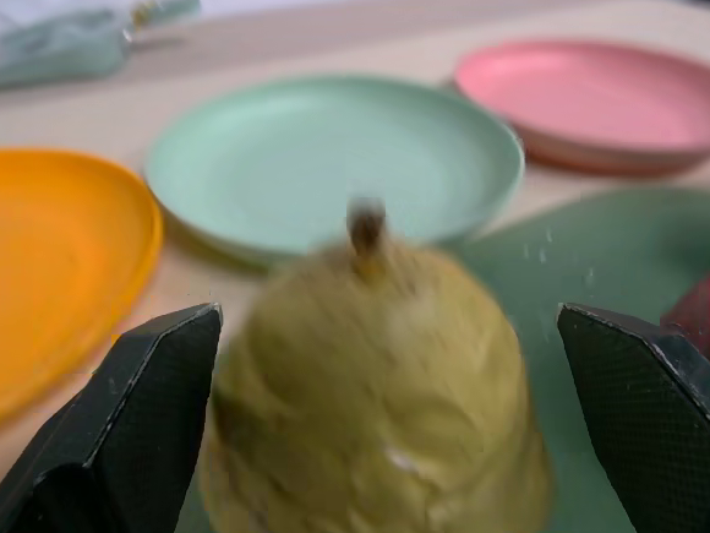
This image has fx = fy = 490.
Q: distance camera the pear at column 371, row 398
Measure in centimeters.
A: 7.1 cm
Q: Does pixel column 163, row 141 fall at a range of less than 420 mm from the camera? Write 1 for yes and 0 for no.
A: 1
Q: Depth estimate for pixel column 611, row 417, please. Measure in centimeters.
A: 8.0 cm
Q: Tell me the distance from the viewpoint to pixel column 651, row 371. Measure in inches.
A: 2.7 in
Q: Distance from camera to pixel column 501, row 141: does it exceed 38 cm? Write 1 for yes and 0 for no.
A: 0
